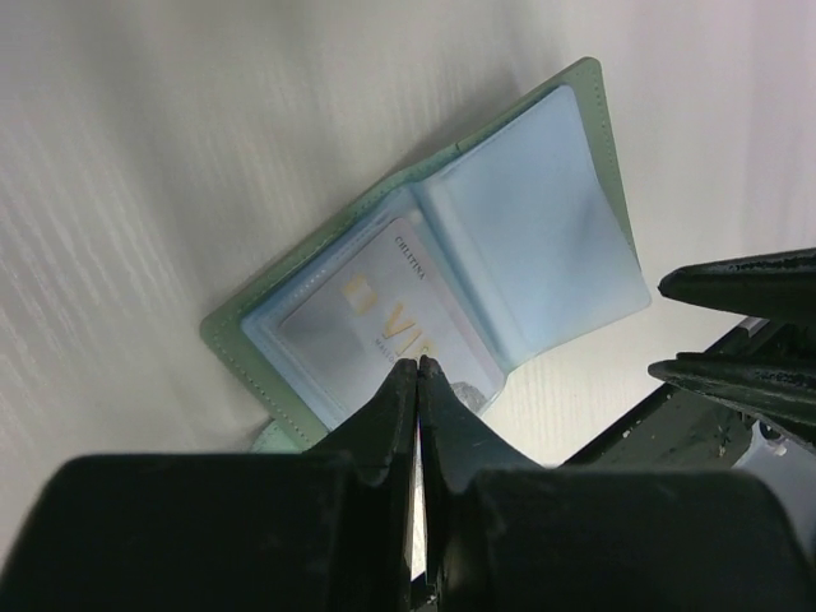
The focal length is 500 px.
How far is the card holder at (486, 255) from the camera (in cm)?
18.7
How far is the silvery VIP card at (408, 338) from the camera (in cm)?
17.5
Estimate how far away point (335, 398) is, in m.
0.167
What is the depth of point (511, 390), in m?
0.228
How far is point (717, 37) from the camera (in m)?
0.257
